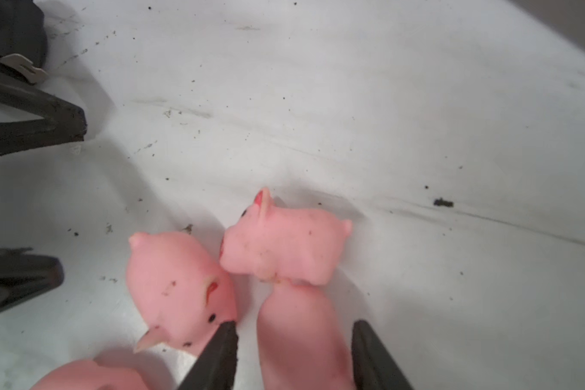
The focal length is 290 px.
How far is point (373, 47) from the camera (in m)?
0.15
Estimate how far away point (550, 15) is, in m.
0.14
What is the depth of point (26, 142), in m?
0.14
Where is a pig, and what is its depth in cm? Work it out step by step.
Position in the image: (280, 242)
Edges: (234, 224), (337, 264)
Apparent size = √((337 − 234)² + (264 − 224)²) = 110 px
Physical size ≈ 3.9 cm
Depth = focal length × physical size / apparent size = 290 × 3.9 / 110 = 10.3 cm
